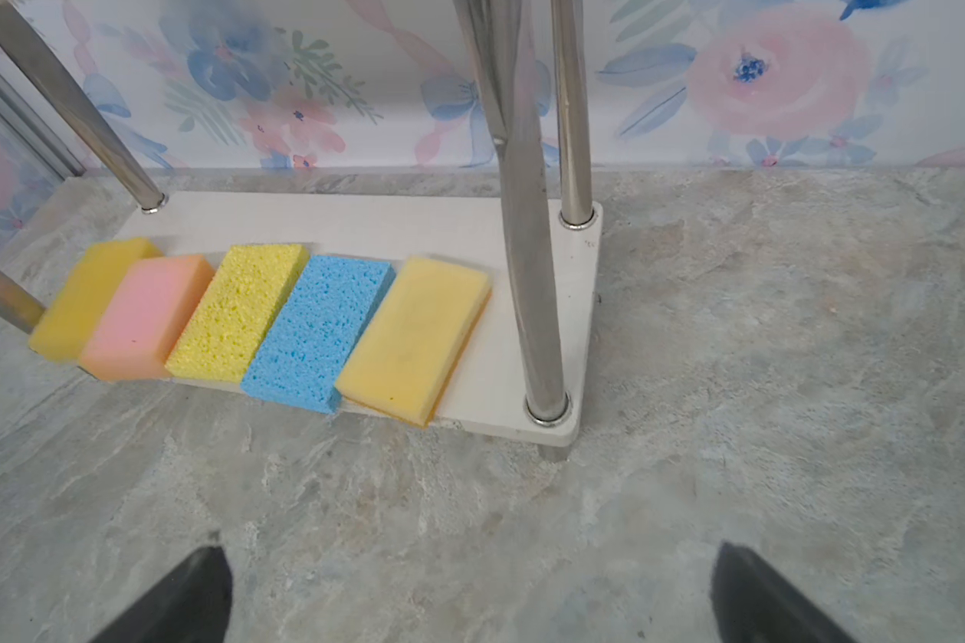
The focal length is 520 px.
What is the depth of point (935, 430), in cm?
34.0
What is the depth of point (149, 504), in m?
0.428
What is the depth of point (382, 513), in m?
0.384
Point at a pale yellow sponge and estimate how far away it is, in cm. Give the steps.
Position in the image: (257, 273)
Edges: (199, 379), (273, 245)
Size in the image = sqrt((273 - 199)^2 + (379 - 245)^2) = 153 px
Real size: about 12.2 cm
Depth = focal length * real size / size in the image = 520 * 12.2 / 153 = 41.5 cm
